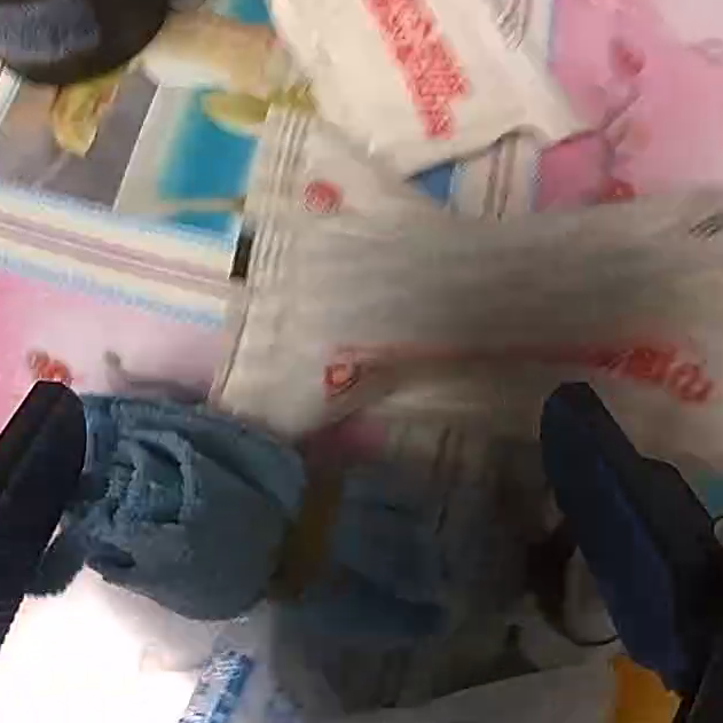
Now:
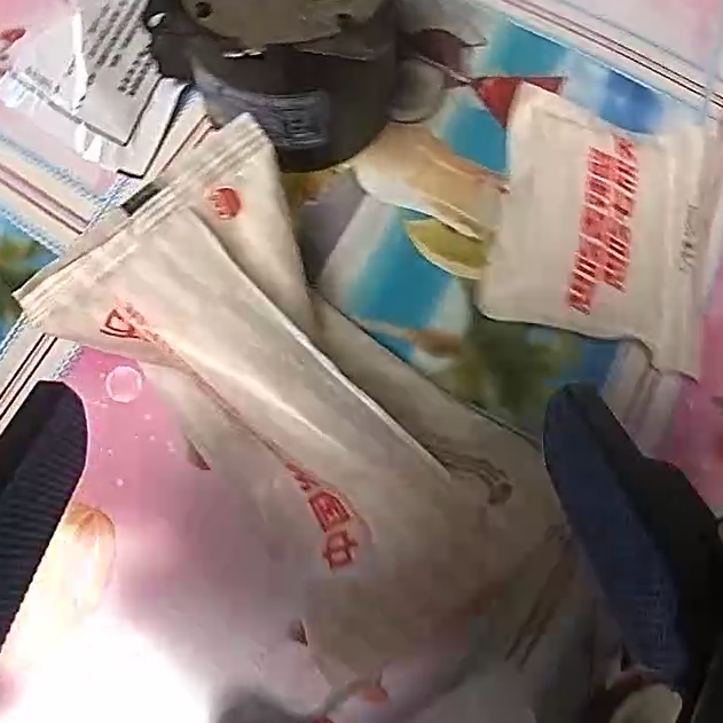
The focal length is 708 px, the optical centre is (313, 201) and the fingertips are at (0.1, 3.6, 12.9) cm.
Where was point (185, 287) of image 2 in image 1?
[3, 221]
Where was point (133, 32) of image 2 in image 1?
out of view
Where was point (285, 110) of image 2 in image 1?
[46, 16]
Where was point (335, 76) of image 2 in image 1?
out of view
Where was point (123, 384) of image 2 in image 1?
out of view
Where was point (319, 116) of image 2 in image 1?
[82, 14]
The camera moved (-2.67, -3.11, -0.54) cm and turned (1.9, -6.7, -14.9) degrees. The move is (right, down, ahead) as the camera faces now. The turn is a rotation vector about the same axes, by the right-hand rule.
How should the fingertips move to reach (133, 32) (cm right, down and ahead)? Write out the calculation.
In image 1: out of view, so can't triangulate
Depth ≈ 21.6 cm
Right of the camera ≈ -5.8 cm
Down from the camera ≈ -5.4 cm
Offset = (right, down, depth) - fingertips = (-5.8, -5.4, 21.6) - (0.1, 3.6, 12.9) = (-5.9, -9.0, 8.7) cm
Would closing now pinch that exact spot? no
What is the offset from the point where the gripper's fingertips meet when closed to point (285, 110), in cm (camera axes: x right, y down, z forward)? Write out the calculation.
In image 1: (46, 16)
Lens distortion: too large to triangulate
Depth ≈ 17.8 cm
Right of the camera = (x - centre x) · depth / focal length = (285 - 313) · 17.8 / 708 = -0.7 cm
Down from the camera = (y - centre y) · depth / focal length = (110 - 201) · 17.8 / 708 = -2.3 cm
Offset = (right, down, depth) - fingertips = (-0.7, -2.3, 17.8) - (0.1, 3.6, 12.9) = (-0.8, -5.9, 4.9) cm
Would closing now pinch that exact spot? no
